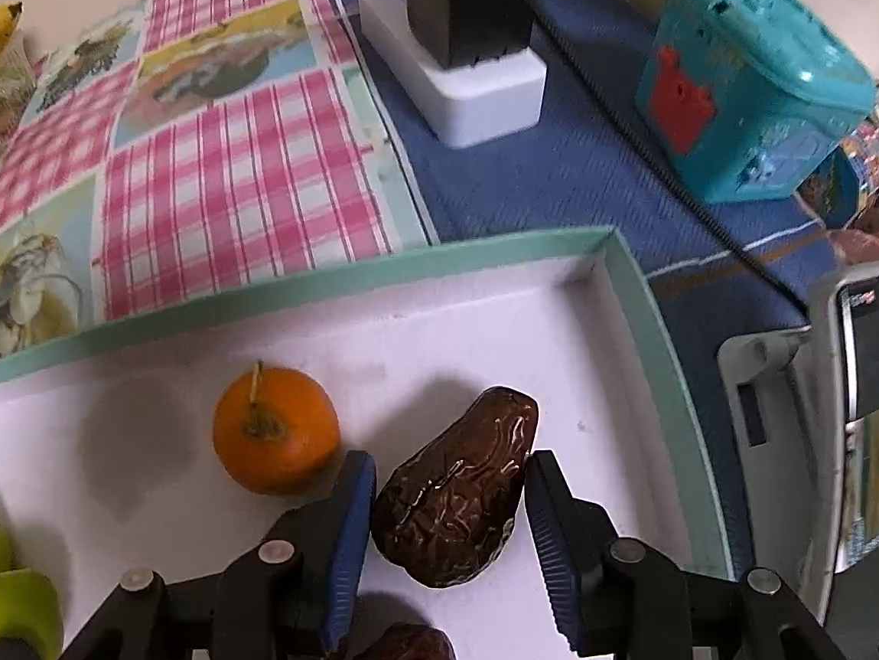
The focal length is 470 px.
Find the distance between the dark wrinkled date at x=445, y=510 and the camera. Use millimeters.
101 mm.

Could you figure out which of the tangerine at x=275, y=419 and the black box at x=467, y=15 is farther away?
The black box.

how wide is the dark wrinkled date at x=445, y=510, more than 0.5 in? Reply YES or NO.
YES.

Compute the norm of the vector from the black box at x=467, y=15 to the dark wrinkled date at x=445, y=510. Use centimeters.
15.4 cm.

